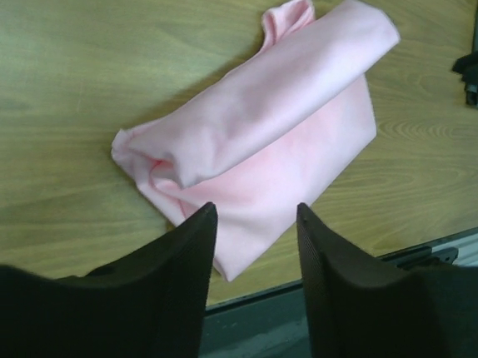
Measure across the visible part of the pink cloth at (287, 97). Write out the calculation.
Actual span ≈ 26.3 cm
Endpoints: (166, 216), (377, 9)
Span in pixels = sqrt((377 - 166)^2 + (216 - 9)^2) = 296 px
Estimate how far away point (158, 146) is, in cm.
21.8
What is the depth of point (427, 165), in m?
0.518
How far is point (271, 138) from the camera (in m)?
0.233
